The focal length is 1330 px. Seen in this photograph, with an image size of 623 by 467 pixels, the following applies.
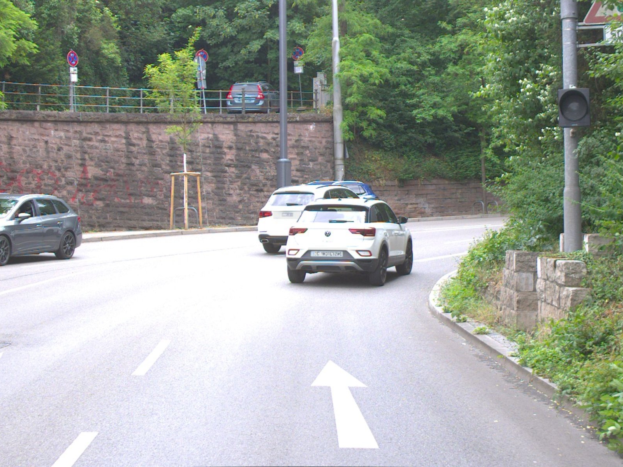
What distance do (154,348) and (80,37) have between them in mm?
40366

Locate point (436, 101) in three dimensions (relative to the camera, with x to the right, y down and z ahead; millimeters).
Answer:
(4676, -4914, 49967)

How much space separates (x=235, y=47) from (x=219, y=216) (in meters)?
17.5

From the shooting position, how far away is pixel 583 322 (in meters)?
11.4

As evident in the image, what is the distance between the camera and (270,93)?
56.3 metres

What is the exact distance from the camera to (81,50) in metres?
51.7

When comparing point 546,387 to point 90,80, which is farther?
point 90,80

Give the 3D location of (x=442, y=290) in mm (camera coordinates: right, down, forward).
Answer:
(2324, 1009, 23695)

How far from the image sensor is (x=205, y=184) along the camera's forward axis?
46.0 meters

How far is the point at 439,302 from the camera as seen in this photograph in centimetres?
2122

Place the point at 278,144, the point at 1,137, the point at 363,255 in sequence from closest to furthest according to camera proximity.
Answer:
the point at 363,255 < the point at 1,137 < the point at 278,144

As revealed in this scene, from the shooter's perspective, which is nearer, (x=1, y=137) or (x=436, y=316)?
(x=436, y=316)

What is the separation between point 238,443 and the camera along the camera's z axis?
8.86 metres

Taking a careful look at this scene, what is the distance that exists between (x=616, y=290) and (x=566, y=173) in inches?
232

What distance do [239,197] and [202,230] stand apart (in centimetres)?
718

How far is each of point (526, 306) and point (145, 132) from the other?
29.9 m

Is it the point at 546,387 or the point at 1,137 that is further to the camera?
the point at 1,137

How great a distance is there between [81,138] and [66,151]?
36.1 inches

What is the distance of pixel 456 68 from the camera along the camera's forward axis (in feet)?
181

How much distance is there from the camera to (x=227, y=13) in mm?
61595

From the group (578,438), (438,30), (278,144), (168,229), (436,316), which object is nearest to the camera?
(578,438)

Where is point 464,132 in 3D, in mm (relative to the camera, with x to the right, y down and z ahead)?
(6212, -4099, 54313)

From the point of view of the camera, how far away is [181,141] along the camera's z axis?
45.5 m
